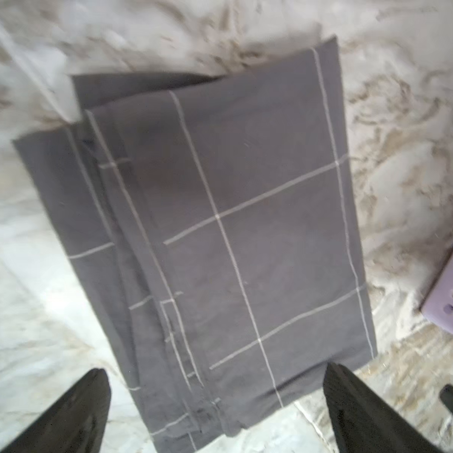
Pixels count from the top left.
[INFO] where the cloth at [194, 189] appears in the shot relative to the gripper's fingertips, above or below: above
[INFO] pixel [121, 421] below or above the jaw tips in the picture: below
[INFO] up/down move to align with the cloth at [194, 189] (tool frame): 0.037 m up
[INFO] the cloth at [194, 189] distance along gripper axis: 0.095 m
